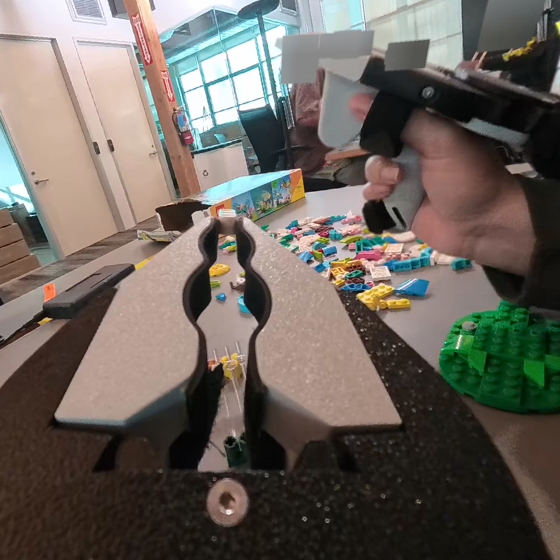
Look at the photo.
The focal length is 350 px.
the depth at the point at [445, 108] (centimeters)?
19.5 cm
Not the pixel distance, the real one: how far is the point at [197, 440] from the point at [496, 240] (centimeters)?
21.4 cm
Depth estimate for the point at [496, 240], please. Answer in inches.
9.3 in
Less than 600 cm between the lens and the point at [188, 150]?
yes
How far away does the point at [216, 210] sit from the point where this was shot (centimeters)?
59.0 cm
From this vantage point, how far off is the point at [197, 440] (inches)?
8.1 in
